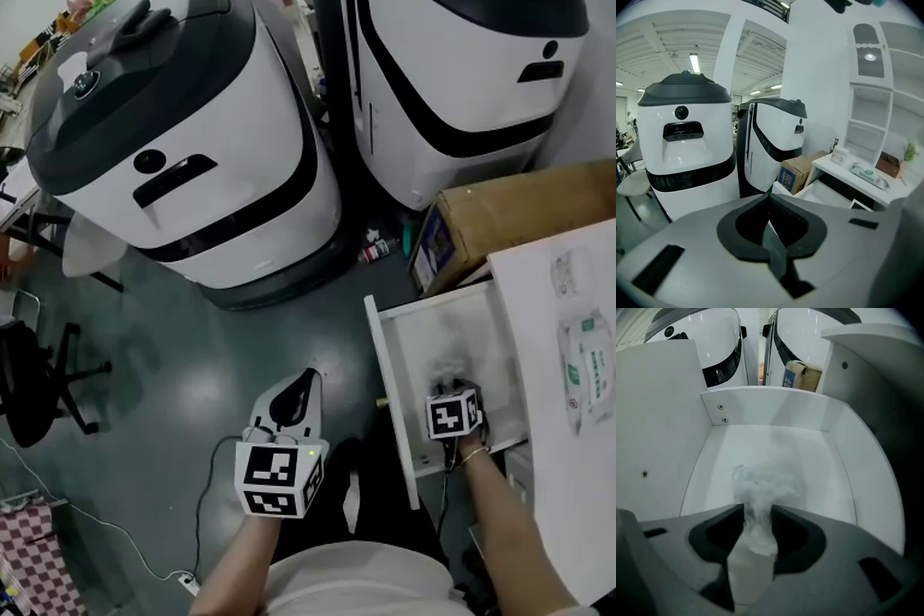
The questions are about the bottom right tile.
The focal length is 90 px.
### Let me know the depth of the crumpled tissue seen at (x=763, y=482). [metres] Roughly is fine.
0.13

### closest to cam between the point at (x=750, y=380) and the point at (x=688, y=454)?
point at (x=688, y=454)

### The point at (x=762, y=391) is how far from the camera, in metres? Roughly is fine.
0.13

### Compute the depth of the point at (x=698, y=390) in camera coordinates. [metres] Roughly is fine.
0.11

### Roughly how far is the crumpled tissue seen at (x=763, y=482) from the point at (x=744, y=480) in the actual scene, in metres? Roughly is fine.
0.03

